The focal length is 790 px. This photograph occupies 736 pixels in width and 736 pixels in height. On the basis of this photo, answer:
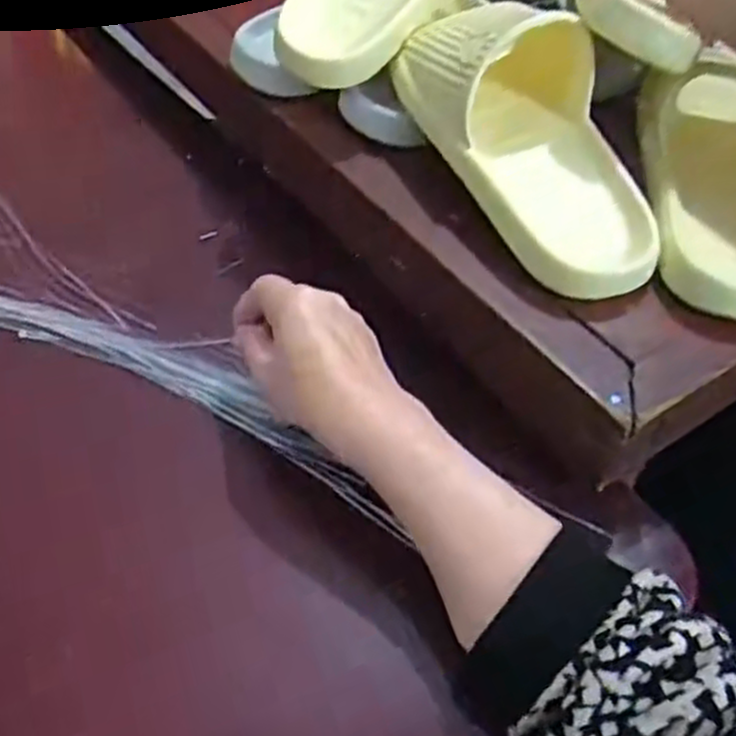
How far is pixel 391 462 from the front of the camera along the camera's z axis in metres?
0.395

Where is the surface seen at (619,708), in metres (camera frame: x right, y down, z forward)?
(0.104, 0.140, 0.328)

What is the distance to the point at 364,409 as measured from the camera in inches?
16.03

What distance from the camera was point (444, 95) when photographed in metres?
0.499

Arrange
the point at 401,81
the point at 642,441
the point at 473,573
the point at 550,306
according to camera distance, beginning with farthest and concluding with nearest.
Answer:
1. the point at 401,81
2. the point at 550,306
3. the point at 642,441
4. the point at 473,573

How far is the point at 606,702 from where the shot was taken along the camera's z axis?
0.330 metres

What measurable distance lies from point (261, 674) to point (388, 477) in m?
0.204

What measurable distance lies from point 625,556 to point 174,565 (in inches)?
11.55

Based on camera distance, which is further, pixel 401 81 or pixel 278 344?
pixel 401 81

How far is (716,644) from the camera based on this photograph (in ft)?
1.120

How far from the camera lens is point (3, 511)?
55.3 cm

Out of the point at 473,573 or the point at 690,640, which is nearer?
the point at 690,640

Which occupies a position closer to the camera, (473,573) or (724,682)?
(724,682)

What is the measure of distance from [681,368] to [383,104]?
26.2cm

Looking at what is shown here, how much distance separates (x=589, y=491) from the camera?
0.453m

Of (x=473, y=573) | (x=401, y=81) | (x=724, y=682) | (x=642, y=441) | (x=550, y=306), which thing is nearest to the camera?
(x=724, y=682)

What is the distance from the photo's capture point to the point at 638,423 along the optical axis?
0.407m

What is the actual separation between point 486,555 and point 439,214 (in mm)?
240

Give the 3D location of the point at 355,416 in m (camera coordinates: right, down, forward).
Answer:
(-0.007, 0.025, 0.406)

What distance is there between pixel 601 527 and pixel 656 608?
103 millimetres

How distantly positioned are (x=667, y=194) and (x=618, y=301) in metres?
0.090

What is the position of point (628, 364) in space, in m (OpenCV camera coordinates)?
(0.143, -0.002, 0.439)

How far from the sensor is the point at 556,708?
33.7 centimetres
